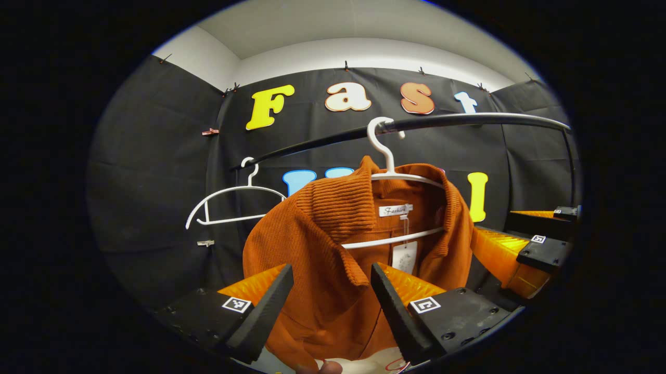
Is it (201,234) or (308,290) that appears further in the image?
(201,234)

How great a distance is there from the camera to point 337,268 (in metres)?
0.165

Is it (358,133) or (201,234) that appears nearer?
(358,133)

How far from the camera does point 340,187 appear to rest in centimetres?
16.3

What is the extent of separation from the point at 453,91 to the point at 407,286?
3.735 ft

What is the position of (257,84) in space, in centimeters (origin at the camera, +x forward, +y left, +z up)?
(82.8, 51.7, 83.3)

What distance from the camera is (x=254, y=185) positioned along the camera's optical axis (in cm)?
78.9

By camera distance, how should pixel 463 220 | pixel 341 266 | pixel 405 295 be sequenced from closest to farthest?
pixel 405 295 < pixel 341 266 < pixel 463 220

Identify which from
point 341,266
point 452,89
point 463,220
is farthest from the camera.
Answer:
point 452,89

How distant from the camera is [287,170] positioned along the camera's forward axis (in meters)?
0.771

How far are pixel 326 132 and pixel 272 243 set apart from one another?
701 mm

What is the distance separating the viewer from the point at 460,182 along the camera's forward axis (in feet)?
2.069

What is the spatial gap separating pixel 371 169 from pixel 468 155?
0.809m

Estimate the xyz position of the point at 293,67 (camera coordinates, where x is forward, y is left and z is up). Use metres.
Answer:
(0.832, 0.276, 0.985)

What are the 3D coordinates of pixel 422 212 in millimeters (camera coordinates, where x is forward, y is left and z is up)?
(227, -137, -37)

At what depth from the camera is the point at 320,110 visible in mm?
765

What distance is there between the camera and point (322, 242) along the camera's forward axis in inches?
6.51

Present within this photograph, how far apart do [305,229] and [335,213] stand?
0.042 meters

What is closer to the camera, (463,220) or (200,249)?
(463,220)

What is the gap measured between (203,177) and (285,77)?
2.893 feet

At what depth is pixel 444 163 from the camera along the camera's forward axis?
64.0 centimetres

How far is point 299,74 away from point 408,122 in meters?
1.029

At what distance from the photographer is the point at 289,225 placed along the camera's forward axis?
6.92 inches
